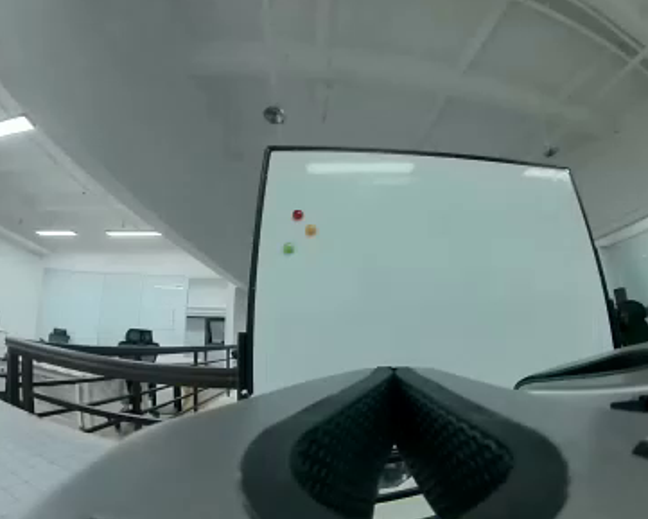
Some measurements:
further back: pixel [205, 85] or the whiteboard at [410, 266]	Pixel [205, 85]
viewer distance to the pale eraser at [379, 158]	No pale eraser in this image
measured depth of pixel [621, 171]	2237 mm
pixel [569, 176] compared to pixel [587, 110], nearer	Pixel [569, 176]
